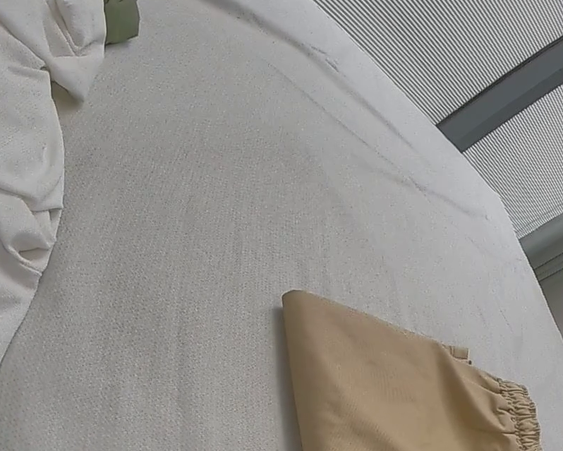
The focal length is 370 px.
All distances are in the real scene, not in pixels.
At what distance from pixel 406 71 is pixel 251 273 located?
3.946ft

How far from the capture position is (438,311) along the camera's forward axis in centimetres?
38.9

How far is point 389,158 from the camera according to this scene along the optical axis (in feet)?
1.88

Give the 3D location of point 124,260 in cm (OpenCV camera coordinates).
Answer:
(-8.6, 1.6, 20.4)

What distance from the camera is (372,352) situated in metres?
0.23

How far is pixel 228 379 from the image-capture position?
0.20 metres

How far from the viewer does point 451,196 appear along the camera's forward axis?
0.74 meters

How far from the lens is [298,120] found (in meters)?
0.44

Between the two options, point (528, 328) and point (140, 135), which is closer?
point (140, 135)

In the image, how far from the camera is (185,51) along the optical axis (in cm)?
36.6

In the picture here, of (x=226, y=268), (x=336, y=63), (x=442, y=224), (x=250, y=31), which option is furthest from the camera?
(x=336, y=63)

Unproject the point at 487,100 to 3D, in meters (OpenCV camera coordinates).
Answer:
(0.726, -0.508, 1.222)

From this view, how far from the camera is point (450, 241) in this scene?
563 mm

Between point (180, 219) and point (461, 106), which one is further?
point (461, 106)

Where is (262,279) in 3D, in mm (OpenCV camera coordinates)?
(-13, 37, 258)

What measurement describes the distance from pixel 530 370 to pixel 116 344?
61.6cm

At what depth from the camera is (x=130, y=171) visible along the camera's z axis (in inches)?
9.59

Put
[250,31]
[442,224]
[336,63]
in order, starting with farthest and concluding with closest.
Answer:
1. [336,63]
2. [442,224]
3. [250,31]

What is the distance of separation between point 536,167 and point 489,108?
36.9 cm

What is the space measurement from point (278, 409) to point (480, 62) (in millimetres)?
1390

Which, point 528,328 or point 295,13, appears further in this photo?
point 295,13

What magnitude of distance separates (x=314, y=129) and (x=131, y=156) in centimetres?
25.1

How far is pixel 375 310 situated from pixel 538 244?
5.065 ft
